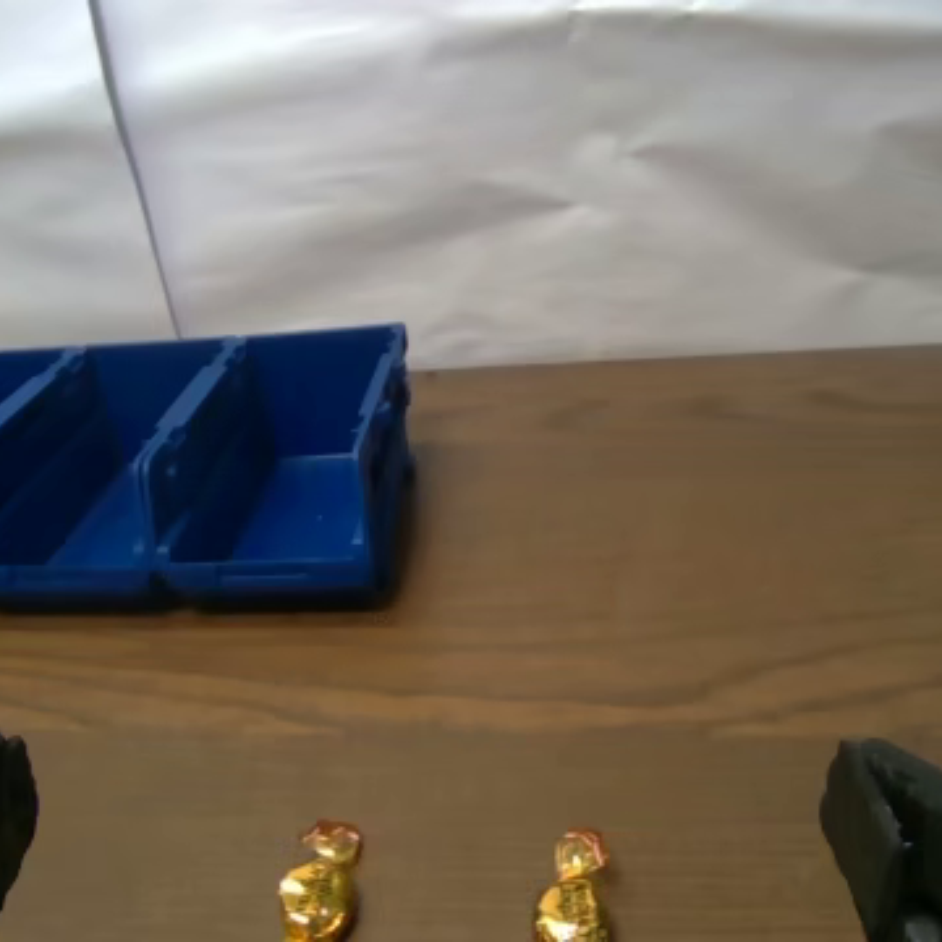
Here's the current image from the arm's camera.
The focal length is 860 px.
Decreasing the gripper's distance from the gold candy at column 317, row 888 requires a lateral move to the left.
Compared with the jaws, the blue tray at column 189, row 467 is further to the left in the image.
The vertical direction in the picture that takes the gold candy to the blue tray at column 189, row 467 is up.
Pushing the gold candy to the blue tray at column 189, row 467 moves it, in depth from the camera, farther
